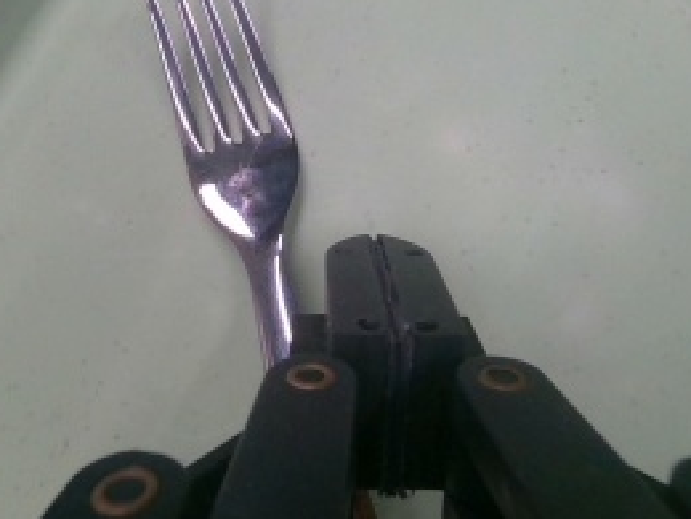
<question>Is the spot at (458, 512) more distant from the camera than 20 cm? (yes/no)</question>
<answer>No.</answer>
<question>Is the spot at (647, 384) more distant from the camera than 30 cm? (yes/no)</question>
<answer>No.</answer>
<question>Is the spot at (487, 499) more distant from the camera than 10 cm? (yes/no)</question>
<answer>No.</answer>
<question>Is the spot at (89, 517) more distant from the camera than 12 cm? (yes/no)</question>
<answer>No.</answer>
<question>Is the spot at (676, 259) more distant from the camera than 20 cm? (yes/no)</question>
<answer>No.</answer>
